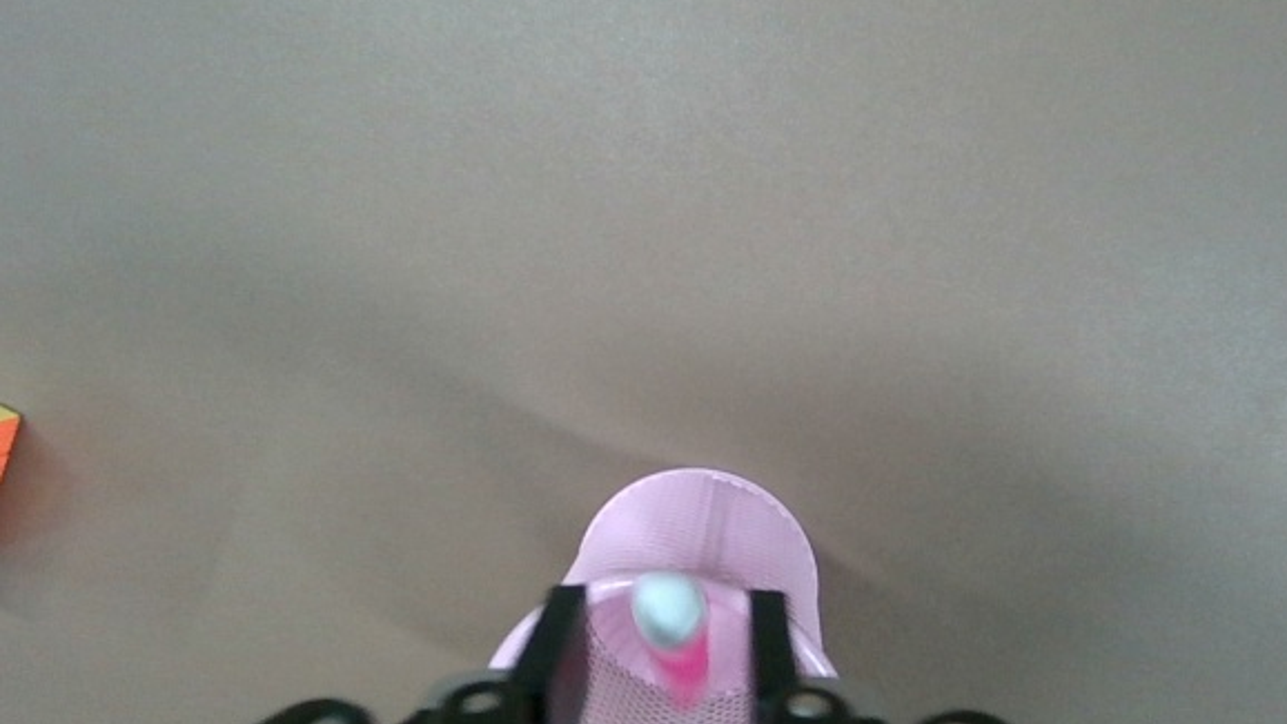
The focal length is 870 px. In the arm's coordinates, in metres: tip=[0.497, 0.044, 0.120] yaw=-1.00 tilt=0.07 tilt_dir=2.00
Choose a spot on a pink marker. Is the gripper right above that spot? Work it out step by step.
Pink marker: at (671, 602)
Going straight down, the gripper lands at: (684, 613)
Offset right in the picture ≈ -0.003 m
Offset up in the picture ≈ 0.002 m
Picture right, in the arm's axes = (cos(yaw), sin(yaw)) = (cos(-1.00), sin(-1.00)) = (0.540, -0.841)
Picture up, in the arm's axes = (-sin(yaw), cos(yaw)) = (0.841, 0.540)
Move = offset right * picture right + offset up * picture up = -0.003 * (0.540, -0.841) + 0.002 * (0.841, 0.540) = (0.000, 0.004) m
Target = tip + move = (0.497, 0.044) + (0.000, 0.004) = (0.497, 0.048) m
Length of the move = sqrt(0.000^2 + 0.004^2) = 0.004 m
Lined up (within 0.02 m)? 0.004 < 0.02, so yes
